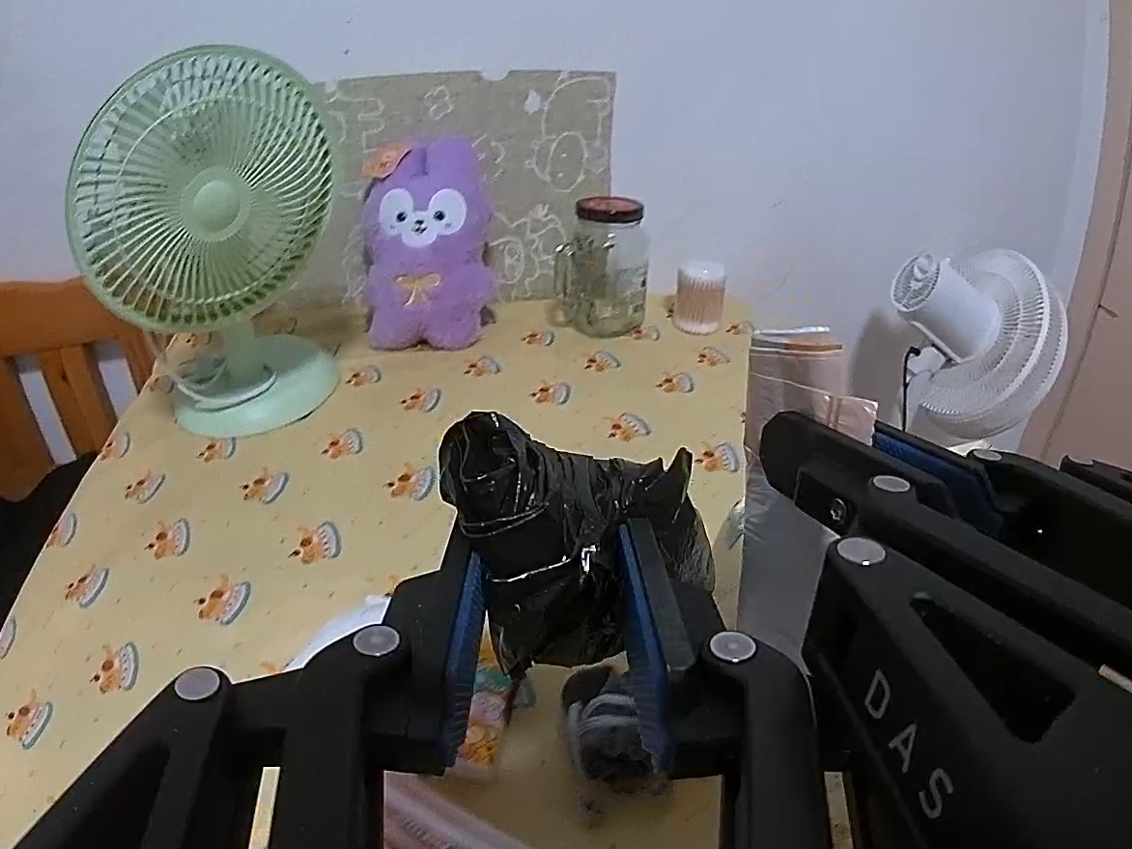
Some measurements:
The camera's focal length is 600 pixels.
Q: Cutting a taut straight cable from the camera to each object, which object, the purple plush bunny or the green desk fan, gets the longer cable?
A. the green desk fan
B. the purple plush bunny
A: B
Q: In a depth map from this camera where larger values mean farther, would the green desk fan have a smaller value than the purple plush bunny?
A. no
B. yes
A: B
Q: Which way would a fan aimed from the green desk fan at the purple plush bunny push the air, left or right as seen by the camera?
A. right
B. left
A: A
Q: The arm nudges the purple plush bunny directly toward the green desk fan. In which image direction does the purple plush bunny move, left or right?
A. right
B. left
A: B
